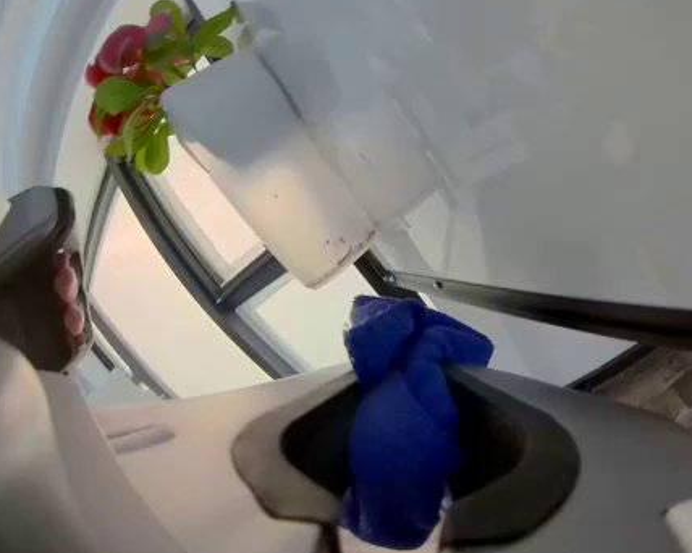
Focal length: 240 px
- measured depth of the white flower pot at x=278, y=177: 6 inches
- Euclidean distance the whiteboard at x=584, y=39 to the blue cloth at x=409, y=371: 4 inches
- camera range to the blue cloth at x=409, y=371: 3 inches
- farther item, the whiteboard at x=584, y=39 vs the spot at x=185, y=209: the spot at x=185, y=209
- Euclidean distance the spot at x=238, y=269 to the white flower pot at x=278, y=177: 36 inches
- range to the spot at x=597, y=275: 2 inches
